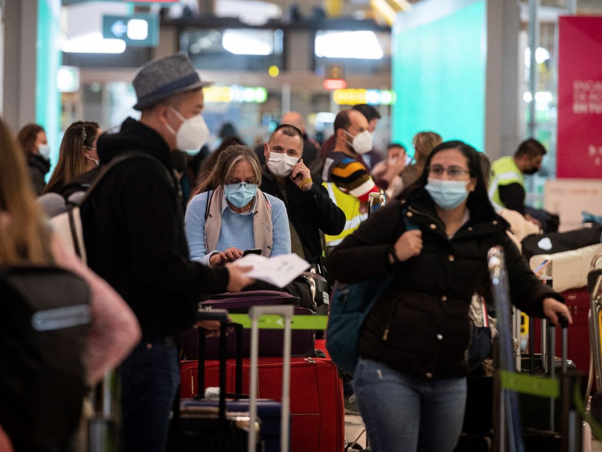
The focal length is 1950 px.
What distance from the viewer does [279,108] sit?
141 ft

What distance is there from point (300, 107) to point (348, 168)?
97.1 feet

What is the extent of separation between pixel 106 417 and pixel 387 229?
2.01 metres

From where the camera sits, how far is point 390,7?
38229 millimetres

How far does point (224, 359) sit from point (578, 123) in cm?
1292

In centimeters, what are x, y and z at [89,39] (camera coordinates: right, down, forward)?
(-471, -414, 4341)

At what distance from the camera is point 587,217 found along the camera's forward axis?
1816 cm

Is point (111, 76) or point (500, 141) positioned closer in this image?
point (500, 141)

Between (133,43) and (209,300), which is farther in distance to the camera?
(133,43)

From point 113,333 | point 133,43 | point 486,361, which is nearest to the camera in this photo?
point 113,333

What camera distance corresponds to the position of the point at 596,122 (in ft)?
65.4

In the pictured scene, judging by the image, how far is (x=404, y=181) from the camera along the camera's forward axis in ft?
47.9

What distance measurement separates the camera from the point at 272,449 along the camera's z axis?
27.8 feet

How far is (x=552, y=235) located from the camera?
49.5 feet

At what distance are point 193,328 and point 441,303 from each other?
2.55 m

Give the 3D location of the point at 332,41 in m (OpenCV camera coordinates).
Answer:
(0.74, -4.32, 45.75)

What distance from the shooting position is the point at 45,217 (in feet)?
17.6

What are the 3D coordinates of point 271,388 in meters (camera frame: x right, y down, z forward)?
(-0.15, 0.80, 9.56)

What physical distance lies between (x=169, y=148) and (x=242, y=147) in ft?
13.3

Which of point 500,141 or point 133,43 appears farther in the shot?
point 133,43

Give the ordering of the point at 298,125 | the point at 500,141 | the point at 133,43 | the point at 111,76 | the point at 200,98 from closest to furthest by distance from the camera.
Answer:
the point at 200,98, the point at 298,125, the point at 500,141, the point at 133,43, the point at 111,76

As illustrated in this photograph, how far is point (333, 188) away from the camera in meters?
13.7

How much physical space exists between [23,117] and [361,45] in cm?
2538
